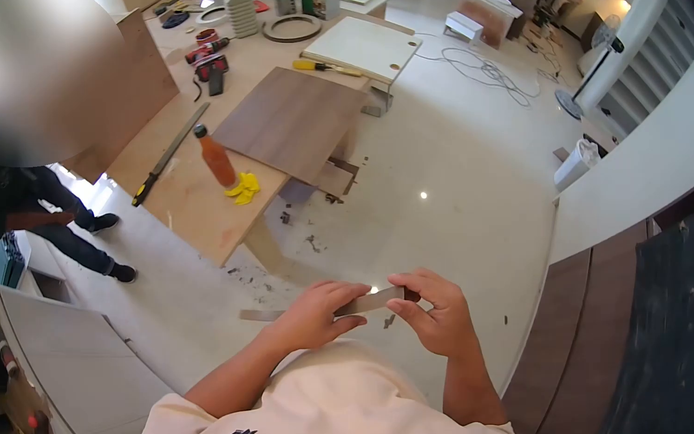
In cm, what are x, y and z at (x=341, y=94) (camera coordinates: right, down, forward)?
(-1.2, -37.6, 81.9)

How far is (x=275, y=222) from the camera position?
1464mm

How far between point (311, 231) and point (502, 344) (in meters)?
1.258

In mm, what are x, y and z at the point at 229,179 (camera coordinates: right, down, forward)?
(-300, -101, 694)

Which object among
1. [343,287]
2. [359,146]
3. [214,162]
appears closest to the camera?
[343,287]

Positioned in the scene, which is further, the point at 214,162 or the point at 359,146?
the point at 359,146

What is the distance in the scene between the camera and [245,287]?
134.2cm

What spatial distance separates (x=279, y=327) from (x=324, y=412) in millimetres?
144

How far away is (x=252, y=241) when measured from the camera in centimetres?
119.4

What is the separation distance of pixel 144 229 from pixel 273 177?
4.047 ft

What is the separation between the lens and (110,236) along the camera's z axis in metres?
1.352

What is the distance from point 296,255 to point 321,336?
42.73 inches

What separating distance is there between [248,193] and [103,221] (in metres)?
1.447

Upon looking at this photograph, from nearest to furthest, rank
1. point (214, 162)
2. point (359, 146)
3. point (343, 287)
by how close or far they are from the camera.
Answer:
point (343, 287) < point (214, 162) < point (359, 146)

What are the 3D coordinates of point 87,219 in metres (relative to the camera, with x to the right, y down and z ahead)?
(-1.610, -0.030, 1.245)

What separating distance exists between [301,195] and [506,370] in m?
1.528

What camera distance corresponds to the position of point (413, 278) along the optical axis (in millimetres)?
309

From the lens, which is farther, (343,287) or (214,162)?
(214,162)

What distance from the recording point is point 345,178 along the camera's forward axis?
1597 millimetres

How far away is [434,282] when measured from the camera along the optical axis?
30.6cm

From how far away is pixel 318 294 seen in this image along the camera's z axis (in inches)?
15.17

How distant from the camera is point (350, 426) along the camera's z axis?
8.92 inches
